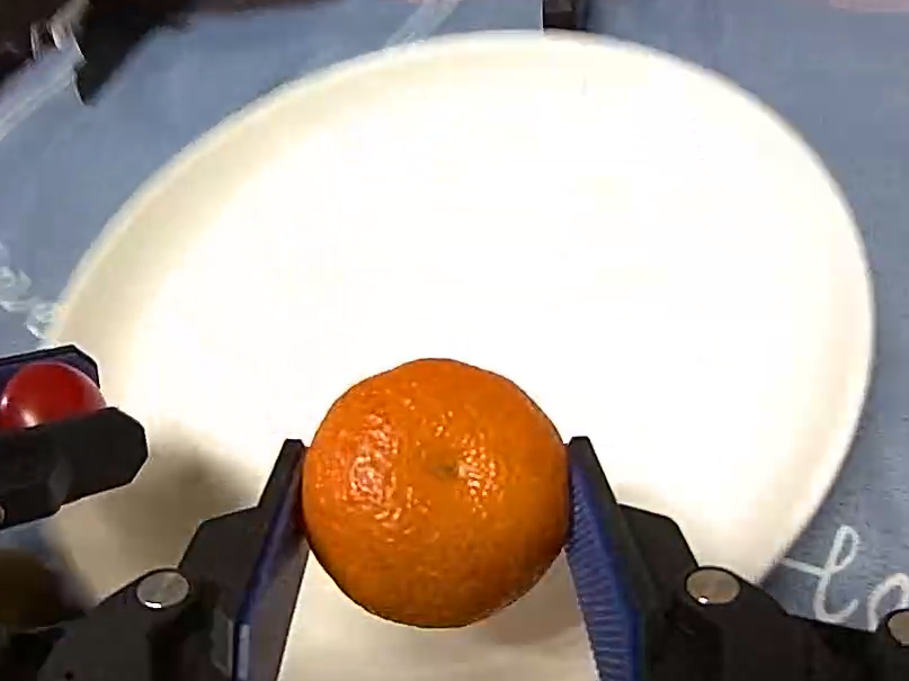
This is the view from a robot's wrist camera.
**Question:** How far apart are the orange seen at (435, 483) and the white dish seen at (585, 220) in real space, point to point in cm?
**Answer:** roughly 15.0 centimetres

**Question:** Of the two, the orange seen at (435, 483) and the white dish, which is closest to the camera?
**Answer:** the orange

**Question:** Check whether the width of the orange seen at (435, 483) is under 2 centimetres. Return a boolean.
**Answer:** false

